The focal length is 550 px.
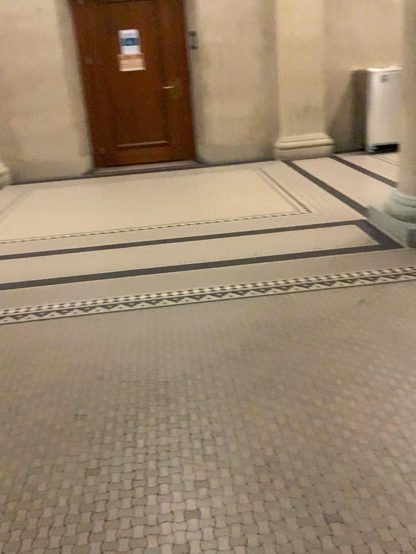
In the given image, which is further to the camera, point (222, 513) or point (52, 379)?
point (52, 379)

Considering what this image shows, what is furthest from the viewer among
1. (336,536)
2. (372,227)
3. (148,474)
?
(372,227)

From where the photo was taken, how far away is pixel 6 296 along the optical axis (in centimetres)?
332

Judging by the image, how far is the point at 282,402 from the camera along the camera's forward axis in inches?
83.3

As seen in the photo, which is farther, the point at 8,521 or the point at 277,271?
the point at 277,271

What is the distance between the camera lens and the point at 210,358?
96.9 inches

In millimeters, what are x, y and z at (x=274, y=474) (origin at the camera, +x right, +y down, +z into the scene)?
(208, 618, 1758)

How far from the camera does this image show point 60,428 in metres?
2.05

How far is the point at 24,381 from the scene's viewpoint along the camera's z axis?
238 centimetres

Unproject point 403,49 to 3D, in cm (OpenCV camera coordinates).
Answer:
(123, -143, 342)

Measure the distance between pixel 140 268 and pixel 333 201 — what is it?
2008 millimetres

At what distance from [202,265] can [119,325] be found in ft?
2.92

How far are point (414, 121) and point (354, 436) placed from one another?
7.64ft

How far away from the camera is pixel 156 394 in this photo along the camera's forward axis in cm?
222

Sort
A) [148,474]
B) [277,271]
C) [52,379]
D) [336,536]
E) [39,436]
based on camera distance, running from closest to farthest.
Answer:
[336,536], [148,474], [39,436], [52,379], [277,271]

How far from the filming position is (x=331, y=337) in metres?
2.56

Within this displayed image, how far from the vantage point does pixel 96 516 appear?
165cm

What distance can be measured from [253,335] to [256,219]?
76.4 inches

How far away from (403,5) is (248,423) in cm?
280

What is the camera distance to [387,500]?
1629 millimetres

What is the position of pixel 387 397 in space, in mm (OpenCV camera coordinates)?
(673, 449, 2097)

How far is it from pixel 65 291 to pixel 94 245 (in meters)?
0.87
